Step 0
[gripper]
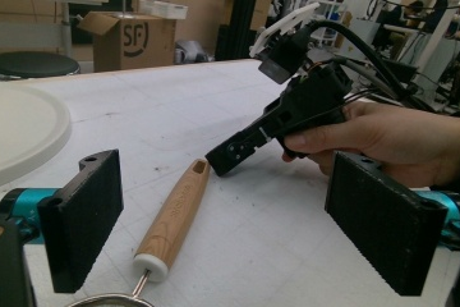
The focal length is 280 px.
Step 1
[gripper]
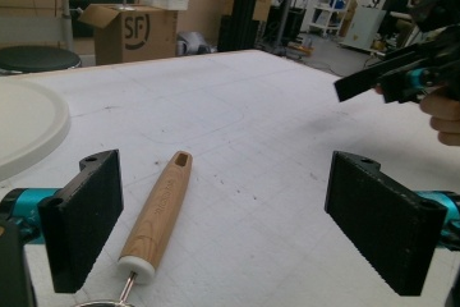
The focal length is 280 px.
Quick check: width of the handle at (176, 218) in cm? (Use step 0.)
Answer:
2.2
